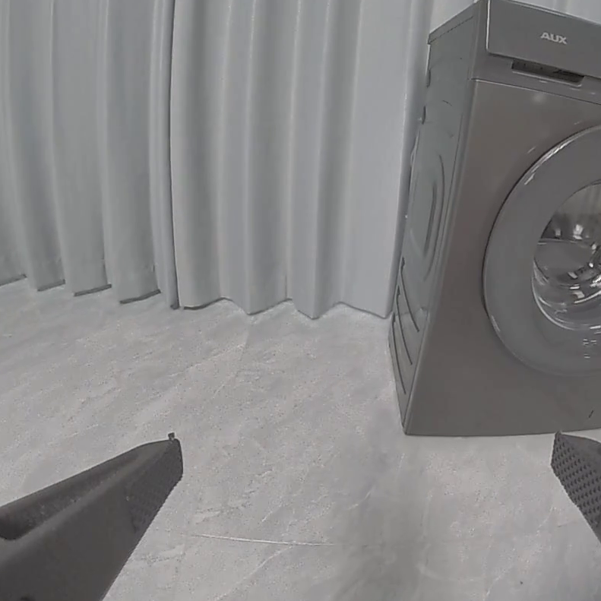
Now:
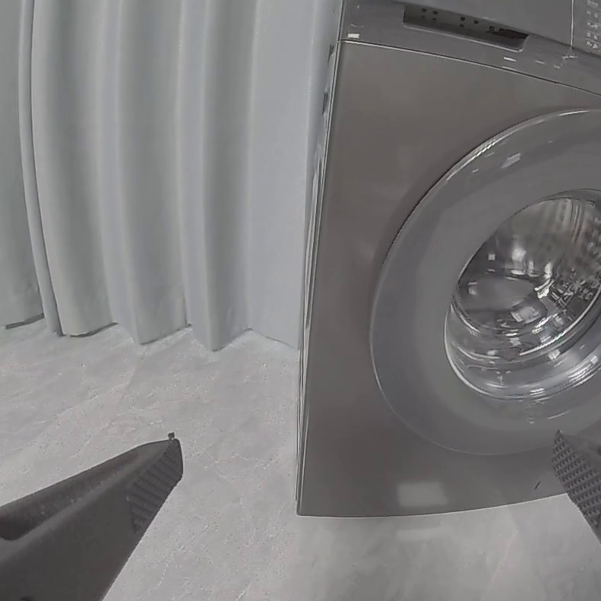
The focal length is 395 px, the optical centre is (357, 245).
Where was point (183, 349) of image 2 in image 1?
[286, 318]
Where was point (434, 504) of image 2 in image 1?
[511, 428]
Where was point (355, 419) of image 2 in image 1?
[464, 342]
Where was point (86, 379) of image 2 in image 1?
[207, 341]
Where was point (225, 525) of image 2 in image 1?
[347, 445]
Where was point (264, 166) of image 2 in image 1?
[363, 164]
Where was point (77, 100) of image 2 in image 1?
[206, 107]
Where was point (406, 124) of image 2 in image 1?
[511, 132]
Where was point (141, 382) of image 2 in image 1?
[257, 343]
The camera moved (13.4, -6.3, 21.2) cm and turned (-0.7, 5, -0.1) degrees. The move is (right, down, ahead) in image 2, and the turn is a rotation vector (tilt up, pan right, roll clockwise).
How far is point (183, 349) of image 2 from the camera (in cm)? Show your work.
Same point in image 1: (286, 318)
Lens distortion: too large to triangulate
Depth by eye ≈ 96.9 cm
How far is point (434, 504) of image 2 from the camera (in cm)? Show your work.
Same point in image 1: (511, 428)
Lens distortion: too large to triangulate
Depth by eye ≈ 61.0 cm
